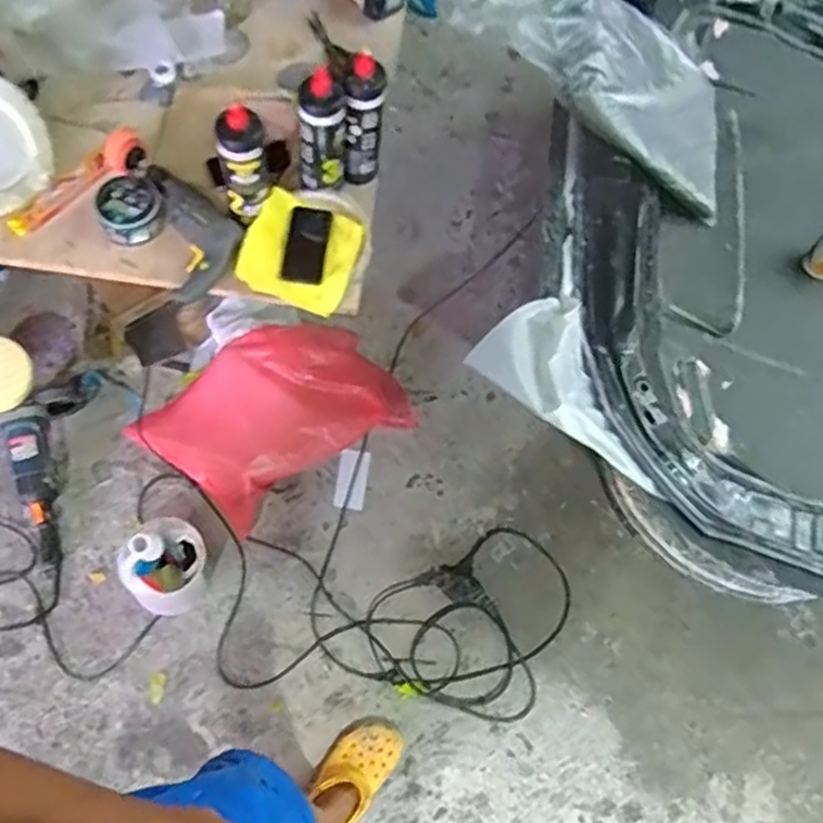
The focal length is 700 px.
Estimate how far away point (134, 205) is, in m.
1.315
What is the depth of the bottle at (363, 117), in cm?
130.9
